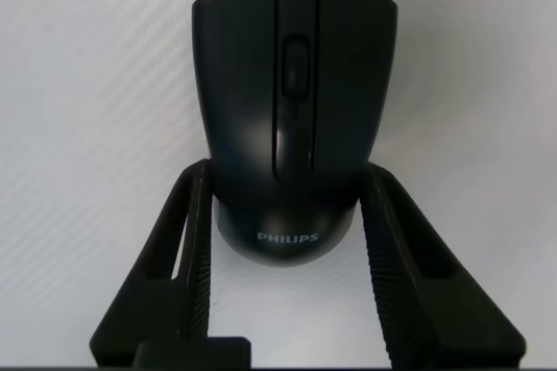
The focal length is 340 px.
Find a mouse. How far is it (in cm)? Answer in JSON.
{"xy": [294, 55], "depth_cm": 8.8}
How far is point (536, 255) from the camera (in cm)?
16.4
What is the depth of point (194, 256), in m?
0.083
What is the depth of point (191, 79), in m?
0.124
